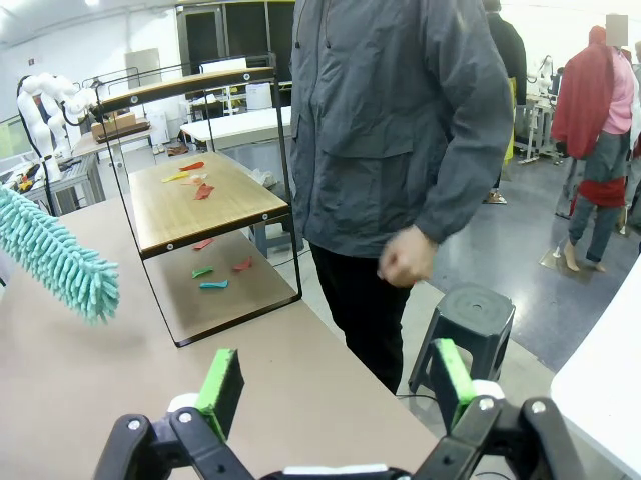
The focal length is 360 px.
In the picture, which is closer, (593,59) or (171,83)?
(171,83)

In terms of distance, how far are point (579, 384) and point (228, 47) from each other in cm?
742.1

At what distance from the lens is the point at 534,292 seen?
5.689ft

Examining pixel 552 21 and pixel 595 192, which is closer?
pixel 595 192

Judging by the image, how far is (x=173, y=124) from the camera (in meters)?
5.602

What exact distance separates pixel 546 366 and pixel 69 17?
687.5 centimetres

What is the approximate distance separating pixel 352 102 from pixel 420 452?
515mm

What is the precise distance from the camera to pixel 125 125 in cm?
223.0

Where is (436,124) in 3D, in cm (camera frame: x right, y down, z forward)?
(19.1, -20.8, 55.3)

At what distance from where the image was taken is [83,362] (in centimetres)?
44.6

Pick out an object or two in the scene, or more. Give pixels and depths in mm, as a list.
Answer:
- grey jacket (401,129): 566 mm

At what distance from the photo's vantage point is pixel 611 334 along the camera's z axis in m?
0.416

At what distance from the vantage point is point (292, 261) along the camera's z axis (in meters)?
2.303

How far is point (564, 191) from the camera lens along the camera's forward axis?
94.64 inches

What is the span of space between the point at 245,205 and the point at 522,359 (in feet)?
4.658

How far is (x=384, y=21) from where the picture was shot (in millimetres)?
478

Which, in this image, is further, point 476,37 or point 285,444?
point 476,37

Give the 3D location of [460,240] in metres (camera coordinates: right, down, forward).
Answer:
(0.929, -0.063, 2.283)
